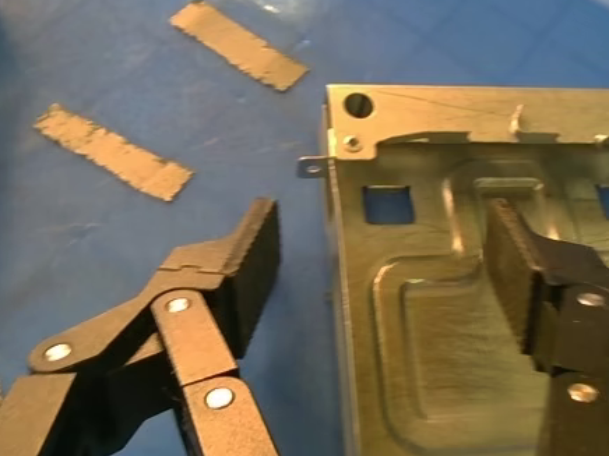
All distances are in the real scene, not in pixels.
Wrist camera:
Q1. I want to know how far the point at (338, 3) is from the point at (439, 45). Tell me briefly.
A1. About 4cm, straight-line.

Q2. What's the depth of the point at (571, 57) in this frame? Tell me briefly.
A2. 22cm from the camera.

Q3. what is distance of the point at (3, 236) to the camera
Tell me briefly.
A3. Depth: 17cm.

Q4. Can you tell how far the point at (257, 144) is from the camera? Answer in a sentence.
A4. That's 19cm.

